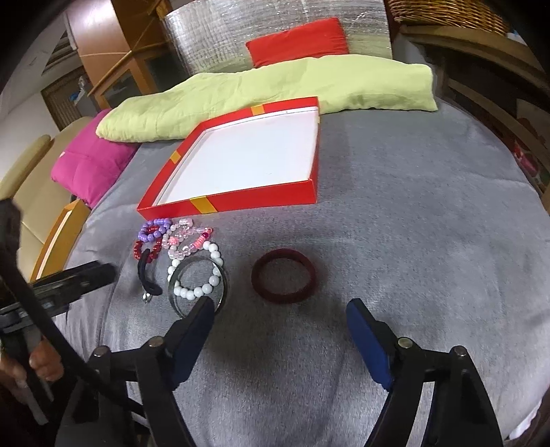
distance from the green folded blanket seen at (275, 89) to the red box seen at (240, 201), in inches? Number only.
12.1
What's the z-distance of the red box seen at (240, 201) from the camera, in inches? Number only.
8.7
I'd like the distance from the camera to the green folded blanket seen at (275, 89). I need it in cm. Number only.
35.7
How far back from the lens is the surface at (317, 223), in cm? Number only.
19.4
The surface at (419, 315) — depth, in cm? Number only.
12.4
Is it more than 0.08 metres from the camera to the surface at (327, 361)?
yes
